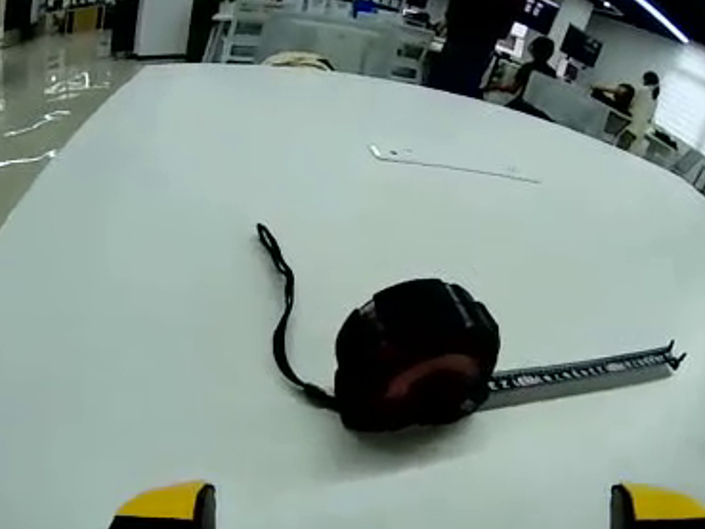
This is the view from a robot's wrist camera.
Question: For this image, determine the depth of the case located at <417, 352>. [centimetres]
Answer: approx. 17.5 centimetres

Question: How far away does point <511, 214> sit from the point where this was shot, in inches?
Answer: approx. 19.1 inches

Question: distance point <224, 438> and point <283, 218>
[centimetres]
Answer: approx. 22.1 centimetres

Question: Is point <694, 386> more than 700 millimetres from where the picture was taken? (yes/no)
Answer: no

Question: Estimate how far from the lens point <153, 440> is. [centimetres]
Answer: approx. 18.4 centimetres

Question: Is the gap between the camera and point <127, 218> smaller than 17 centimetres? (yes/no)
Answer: no

